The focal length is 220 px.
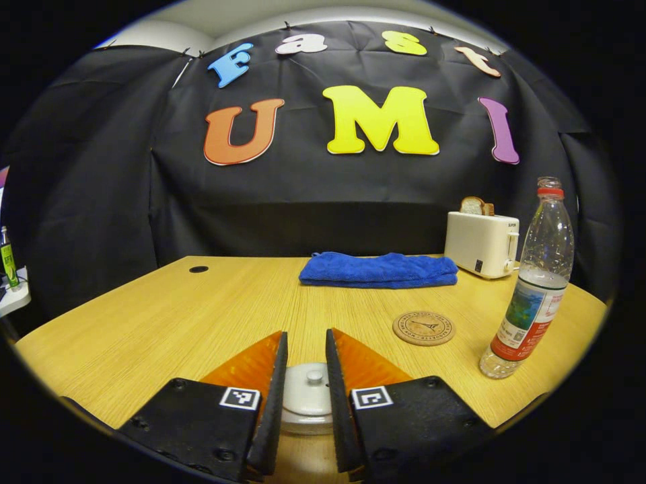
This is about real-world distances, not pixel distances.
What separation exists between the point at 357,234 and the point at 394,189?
177mm

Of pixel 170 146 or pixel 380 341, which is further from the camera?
pixel 170 146

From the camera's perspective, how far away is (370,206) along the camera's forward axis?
22.07 inches

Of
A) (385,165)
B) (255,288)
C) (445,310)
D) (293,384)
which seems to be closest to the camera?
(293,384)

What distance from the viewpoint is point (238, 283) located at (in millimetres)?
407

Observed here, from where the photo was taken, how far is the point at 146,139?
0.537 metres

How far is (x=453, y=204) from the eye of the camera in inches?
21.03

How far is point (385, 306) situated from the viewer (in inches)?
12.41

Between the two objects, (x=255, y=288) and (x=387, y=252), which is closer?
(x=255, y=288)

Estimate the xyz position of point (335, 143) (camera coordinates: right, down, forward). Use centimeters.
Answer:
(3.9, -31.8, 55.4)

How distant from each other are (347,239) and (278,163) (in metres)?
0.317

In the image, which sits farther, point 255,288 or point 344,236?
point 344,236

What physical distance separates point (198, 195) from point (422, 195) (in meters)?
0.682

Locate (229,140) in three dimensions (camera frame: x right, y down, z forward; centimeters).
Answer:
(-30.0, -38.1, 58.7)

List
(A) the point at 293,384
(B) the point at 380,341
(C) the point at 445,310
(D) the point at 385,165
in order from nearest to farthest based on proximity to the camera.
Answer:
(A) the point at 293,384, (B) the point at 380,341, (C) the point at 445,310, (D) the point at 385,165

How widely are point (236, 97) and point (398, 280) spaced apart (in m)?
0.858

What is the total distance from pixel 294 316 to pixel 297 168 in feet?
1.497

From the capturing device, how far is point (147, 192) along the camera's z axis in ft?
1.925

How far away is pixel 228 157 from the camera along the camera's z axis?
59.0 cm

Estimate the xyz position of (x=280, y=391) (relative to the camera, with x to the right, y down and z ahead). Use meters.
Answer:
(-0.017, 0.075, 0.072)

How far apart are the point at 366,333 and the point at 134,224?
2.659 feet

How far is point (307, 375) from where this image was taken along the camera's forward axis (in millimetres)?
88

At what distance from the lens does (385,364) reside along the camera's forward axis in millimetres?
90
